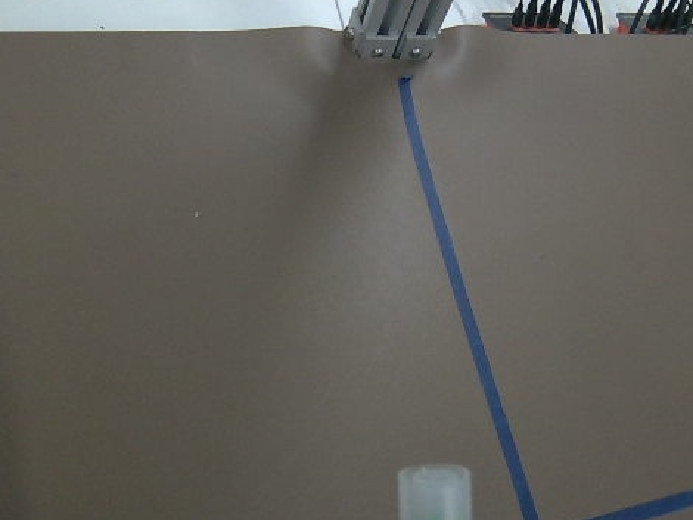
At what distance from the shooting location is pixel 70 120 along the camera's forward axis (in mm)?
472

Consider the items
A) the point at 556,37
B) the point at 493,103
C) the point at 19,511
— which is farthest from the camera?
the point at 556,37

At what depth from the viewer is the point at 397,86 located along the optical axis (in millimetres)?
544

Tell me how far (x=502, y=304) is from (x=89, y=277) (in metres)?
0.273

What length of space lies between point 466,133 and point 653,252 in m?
0.176

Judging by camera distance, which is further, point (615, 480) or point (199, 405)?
point (615, 480)

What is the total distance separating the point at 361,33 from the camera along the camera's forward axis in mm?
524

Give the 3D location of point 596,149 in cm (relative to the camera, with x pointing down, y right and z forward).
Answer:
(-9.3, 20.9, 56.2)

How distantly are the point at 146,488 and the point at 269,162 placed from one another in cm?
22.9

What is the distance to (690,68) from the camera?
63.1 centimetres

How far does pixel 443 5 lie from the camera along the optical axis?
0.512m

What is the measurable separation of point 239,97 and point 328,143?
72mm

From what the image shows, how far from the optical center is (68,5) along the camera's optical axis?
64.5cm

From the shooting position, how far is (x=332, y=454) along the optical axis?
412mm

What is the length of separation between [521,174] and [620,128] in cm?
11.6

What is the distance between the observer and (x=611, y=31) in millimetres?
775

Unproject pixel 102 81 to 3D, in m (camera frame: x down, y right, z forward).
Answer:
(-0.124, -0.170, 0.490)

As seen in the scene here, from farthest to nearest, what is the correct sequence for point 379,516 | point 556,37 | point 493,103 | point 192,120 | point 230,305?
point 556,37, point 493,103, point 192,120, point 230,305, point 379,516

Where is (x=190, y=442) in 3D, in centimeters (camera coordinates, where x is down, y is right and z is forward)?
(10.5, -8.9, 39.9)

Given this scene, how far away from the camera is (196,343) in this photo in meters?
0.425

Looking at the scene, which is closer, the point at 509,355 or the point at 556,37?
the point at 509,355

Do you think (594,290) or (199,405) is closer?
(199,405)

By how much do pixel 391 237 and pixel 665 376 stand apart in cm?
22.3
